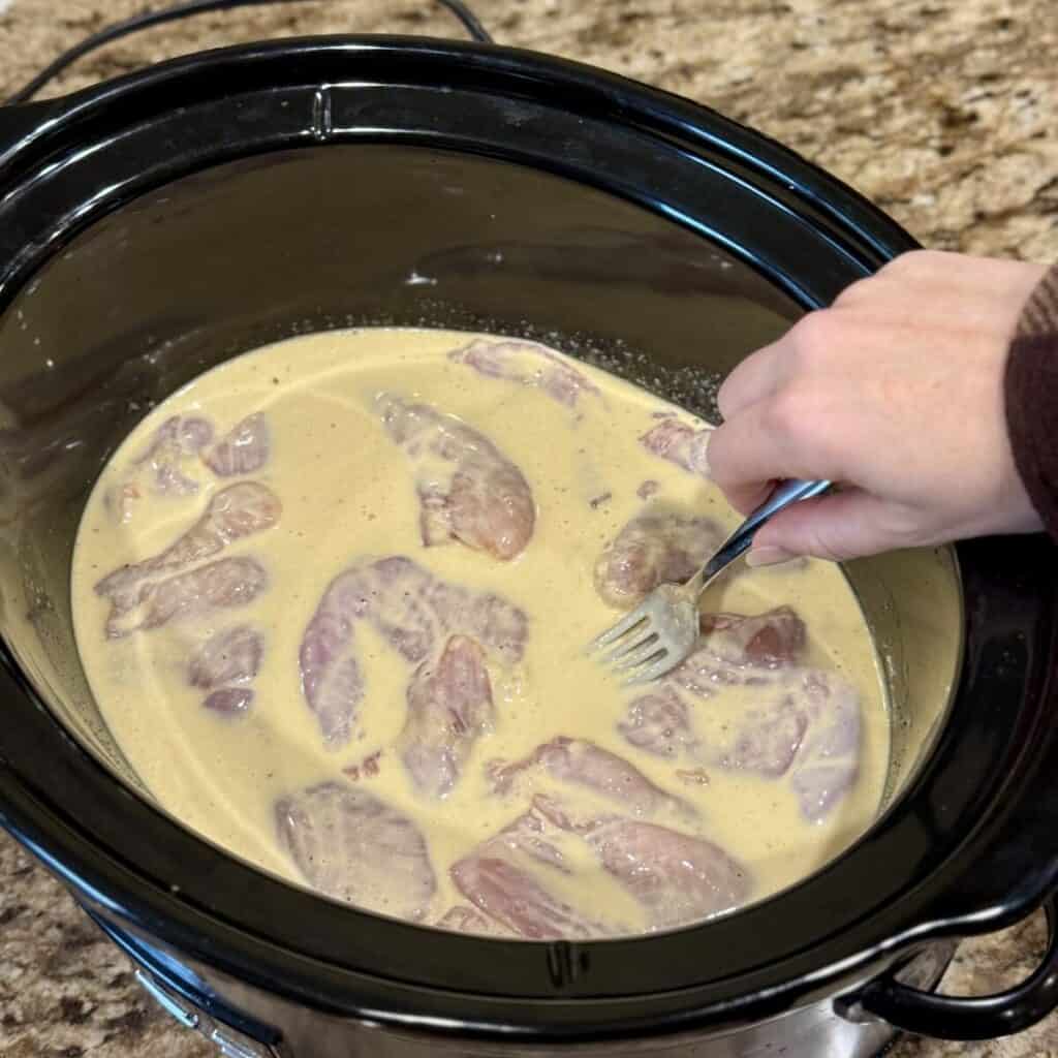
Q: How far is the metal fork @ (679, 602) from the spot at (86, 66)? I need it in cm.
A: 34.3 centimetres
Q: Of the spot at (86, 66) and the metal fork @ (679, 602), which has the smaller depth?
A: the metal fork @ (679, 602)
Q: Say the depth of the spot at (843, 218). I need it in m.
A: 0.670 metres
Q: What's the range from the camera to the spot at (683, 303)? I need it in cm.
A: 73.1 centimetres
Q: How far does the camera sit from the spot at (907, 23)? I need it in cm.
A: 89.4 centimetres
